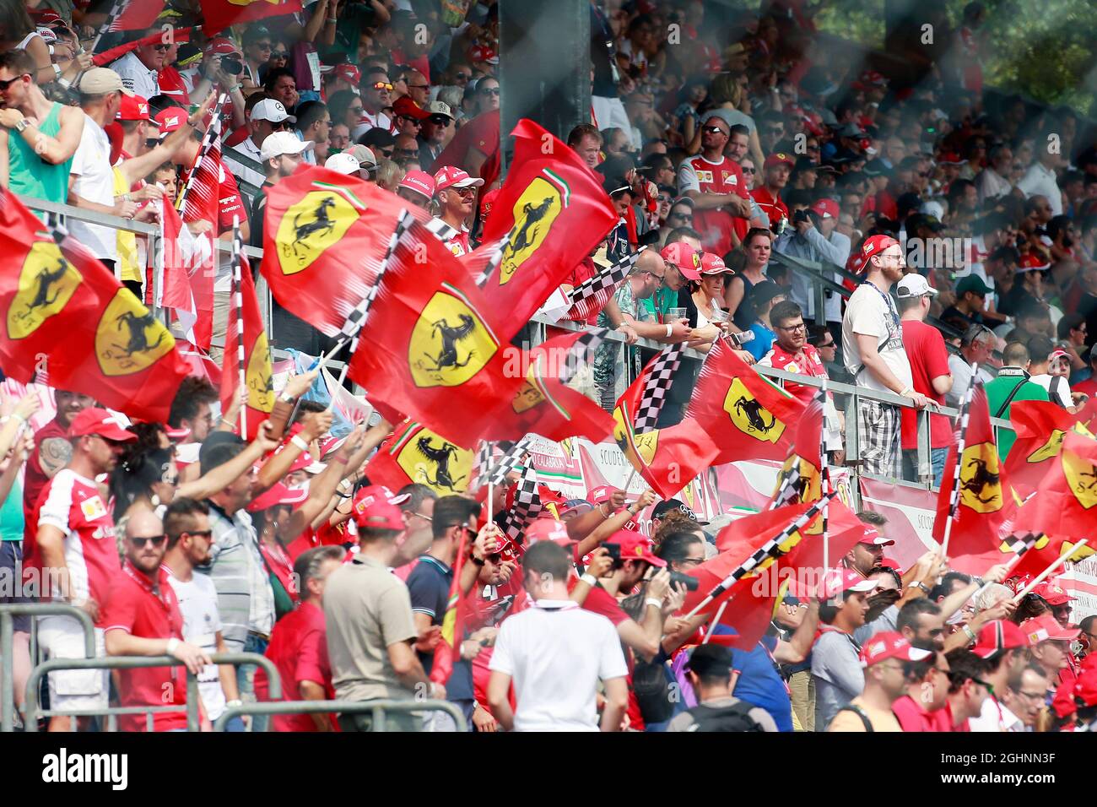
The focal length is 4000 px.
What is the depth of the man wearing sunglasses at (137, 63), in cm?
1637.5
